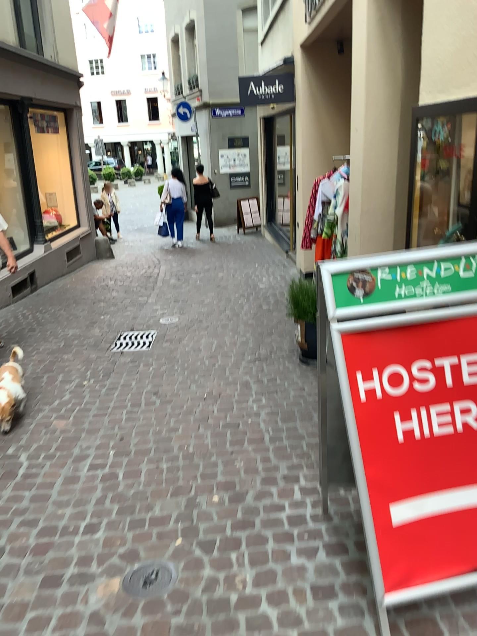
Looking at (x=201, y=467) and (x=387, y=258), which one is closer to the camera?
(x=387, y=258)

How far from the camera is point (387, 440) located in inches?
68.6

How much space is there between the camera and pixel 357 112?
3648mm

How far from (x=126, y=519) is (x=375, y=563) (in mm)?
1160

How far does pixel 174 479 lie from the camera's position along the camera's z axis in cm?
263

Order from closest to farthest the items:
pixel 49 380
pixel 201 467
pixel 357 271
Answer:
pixel 357 271
pixel 201 467
pixel 49 380

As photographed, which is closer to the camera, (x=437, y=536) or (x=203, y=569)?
(x=437, y=536)

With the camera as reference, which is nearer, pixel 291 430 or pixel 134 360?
pixel 291 430

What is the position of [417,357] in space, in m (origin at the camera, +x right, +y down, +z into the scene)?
(0.60, 0.16, 1.77)

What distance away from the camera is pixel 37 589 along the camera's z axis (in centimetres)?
198

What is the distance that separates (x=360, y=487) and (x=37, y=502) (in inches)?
64.2

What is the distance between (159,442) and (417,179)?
6.47ft

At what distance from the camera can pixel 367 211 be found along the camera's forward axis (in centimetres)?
369

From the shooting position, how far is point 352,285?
1738 millimetres

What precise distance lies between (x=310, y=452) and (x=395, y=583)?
43.4 inches

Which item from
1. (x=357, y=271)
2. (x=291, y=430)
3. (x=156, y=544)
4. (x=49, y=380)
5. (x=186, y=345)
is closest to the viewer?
(x=357, y=271)

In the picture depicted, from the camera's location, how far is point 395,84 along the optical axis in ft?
11.1

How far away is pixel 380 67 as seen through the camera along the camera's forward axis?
11.3 ft

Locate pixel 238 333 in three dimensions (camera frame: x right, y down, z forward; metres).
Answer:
(0.01, 0.20, 4.89)

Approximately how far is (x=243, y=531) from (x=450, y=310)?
123 centimetres

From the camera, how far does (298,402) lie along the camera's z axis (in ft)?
11.1

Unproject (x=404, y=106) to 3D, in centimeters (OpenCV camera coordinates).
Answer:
(86, -105, 270)

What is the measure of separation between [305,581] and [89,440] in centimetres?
165
